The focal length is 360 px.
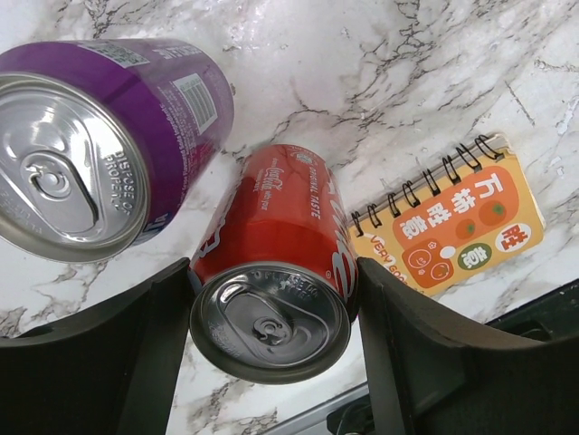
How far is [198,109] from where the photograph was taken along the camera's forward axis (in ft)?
0.414

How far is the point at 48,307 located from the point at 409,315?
28.5 cm

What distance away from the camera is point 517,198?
0.206m

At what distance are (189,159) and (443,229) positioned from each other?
0.540 ft

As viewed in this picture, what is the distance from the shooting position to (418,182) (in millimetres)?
210

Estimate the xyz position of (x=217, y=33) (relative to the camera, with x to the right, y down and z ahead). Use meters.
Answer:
(-0.038, -0.095, 0.179)

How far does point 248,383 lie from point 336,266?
230mm

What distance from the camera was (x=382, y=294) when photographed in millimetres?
104

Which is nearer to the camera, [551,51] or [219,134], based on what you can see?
[219,134]

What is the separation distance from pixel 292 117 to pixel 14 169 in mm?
135

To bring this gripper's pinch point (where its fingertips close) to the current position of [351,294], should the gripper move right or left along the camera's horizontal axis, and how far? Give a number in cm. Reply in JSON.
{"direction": "right", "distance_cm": 2.8}

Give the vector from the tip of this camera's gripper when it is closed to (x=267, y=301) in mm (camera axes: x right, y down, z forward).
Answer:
(-1, 6, -37)

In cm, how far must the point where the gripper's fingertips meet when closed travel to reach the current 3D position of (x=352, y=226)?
8.5

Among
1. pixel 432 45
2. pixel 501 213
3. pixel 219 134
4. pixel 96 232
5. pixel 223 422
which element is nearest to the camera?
pixel 96 232

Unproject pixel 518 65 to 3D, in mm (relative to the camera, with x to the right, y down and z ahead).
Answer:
(118, -81, 183)

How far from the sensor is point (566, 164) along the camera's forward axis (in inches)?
8.15

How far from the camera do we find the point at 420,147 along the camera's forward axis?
0.204m

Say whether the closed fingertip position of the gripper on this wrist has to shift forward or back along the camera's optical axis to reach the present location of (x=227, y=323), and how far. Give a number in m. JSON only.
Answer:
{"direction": "back", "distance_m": 0.033}

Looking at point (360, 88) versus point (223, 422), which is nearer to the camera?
point (360, 88)

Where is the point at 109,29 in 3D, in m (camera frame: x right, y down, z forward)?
(-0.094, -0.098, 0.179)

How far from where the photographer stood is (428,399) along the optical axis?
6.8 cm

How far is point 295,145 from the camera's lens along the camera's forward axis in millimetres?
205

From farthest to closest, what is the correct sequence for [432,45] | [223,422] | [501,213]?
[223,422], [501,213], [432,45]

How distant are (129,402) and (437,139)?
192mm

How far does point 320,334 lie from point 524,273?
19.8 cm

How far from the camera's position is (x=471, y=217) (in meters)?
0.212

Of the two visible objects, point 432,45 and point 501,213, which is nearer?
point 432,45
